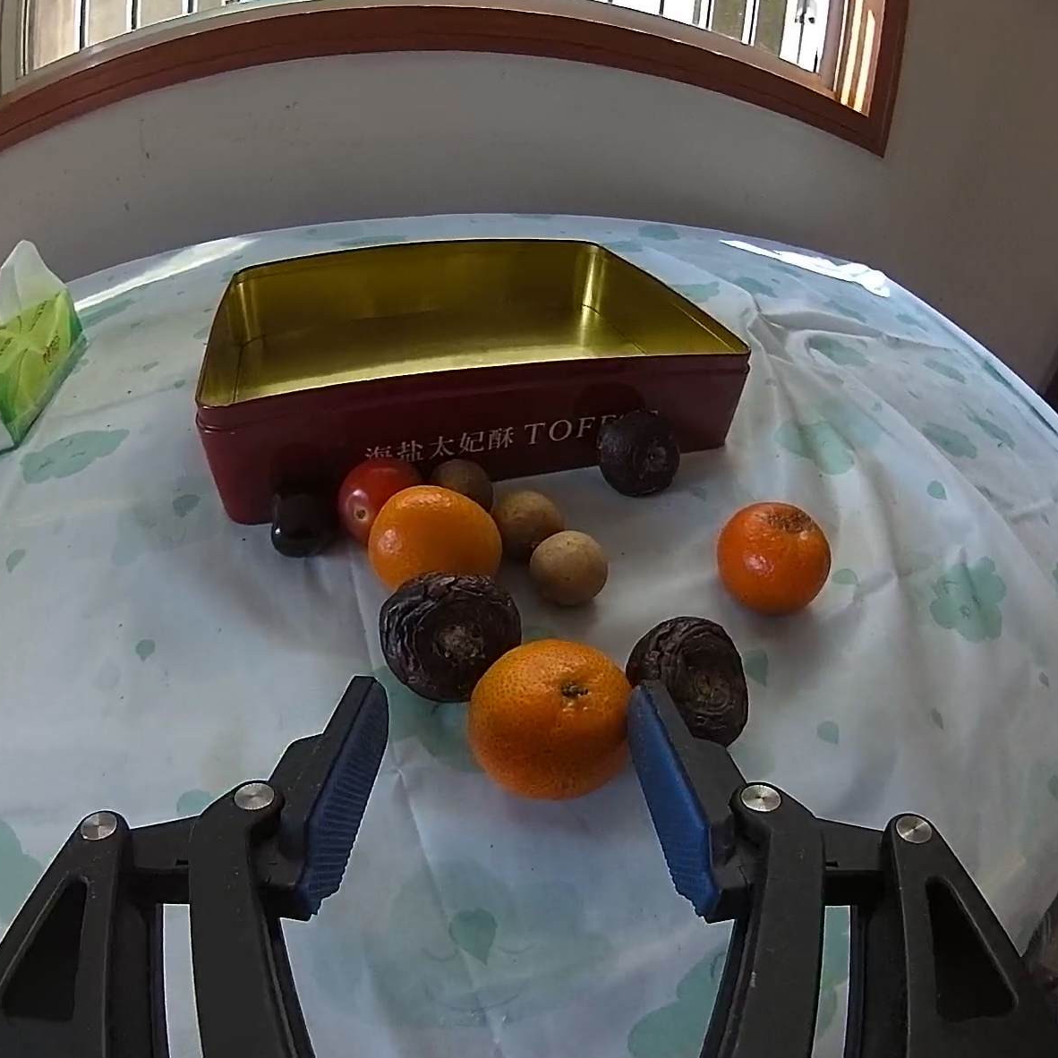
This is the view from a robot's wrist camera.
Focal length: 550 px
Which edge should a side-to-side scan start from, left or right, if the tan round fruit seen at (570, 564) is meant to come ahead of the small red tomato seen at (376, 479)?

right

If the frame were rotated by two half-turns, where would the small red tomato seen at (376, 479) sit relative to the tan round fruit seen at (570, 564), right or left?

left

